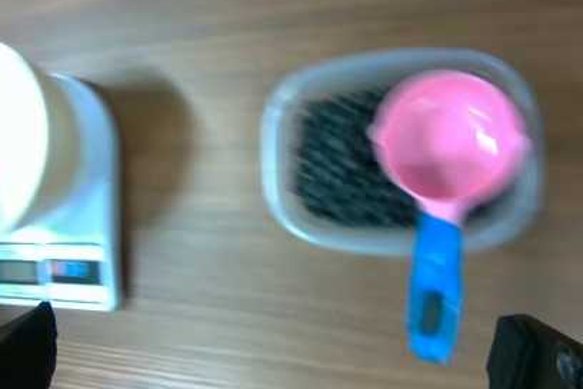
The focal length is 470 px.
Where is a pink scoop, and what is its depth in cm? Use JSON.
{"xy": [452, 143], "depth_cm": 27.2}
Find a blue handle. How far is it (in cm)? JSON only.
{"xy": [436, 279], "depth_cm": 26.1}
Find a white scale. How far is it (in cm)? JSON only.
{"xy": [52, 262], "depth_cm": 42.9}
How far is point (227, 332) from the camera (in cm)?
39.0
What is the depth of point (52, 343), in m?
0.093
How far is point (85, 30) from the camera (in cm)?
45.6
